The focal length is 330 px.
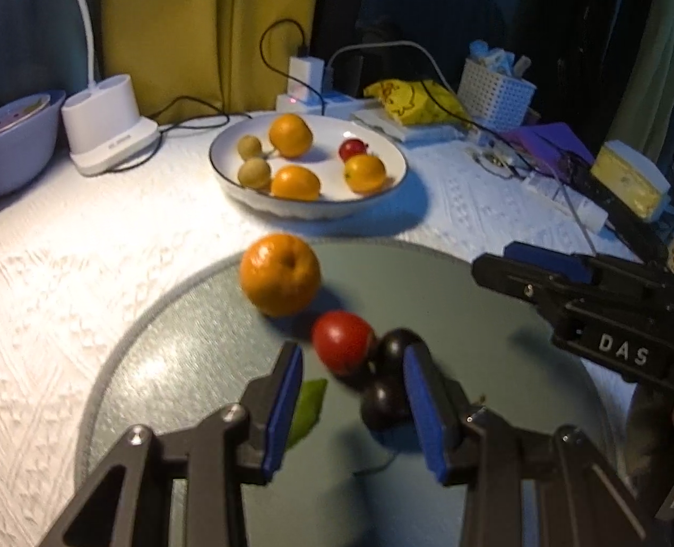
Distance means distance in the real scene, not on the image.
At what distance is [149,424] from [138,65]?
379 mm

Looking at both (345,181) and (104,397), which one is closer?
(104,397)

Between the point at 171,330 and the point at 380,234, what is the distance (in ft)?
0.540

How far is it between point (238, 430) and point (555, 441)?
8.2 cm

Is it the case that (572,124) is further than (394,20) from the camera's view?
Yes

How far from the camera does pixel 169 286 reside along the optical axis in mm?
184

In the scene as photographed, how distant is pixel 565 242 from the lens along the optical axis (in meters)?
0.288

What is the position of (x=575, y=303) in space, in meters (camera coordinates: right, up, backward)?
(0.087, -0.011, -0.095)

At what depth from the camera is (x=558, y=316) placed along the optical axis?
10.3cm

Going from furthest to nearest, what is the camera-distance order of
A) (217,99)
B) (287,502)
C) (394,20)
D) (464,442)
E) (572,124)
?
(572,124), (394,20), (217,99), (287,502), (464,442)

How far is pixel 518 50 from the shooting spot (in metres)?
0.628

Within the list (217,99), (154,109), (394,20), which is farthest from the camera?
(394,20)

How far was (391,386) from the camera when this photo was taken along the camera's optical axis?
0.136 m

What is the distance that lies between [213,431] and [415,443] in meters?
0.107

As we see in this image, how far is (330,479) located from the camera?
0.403 ft

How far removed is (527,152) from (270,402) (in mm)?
460

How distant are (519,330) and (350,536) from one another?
16.8 cm

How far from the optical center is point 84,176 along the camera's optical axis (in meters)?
0.251

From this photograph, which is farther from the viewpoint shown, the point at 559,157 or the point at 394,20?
the point at 394,20

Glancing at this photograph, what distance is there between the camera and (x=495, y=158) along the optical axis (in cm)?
39.3

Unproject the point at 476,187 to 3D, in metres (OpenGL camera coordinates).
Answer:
(0.155, 0.096, -0.330)

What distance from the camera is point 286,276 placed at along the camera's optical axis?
0.158m

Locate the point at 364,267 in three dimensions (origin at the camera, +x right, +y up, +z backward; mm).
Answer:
(19, 4, -218)
